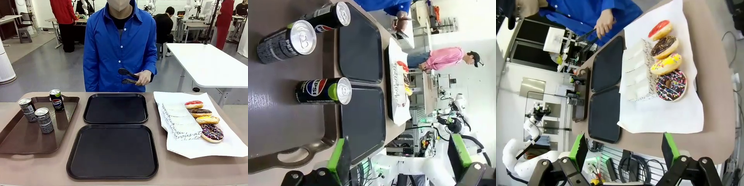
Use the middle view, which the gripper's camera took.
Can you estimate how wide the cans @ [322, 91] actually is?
Approximately 45 millimetres
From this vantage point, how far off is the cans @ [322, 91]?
Approximately 320 millimetres
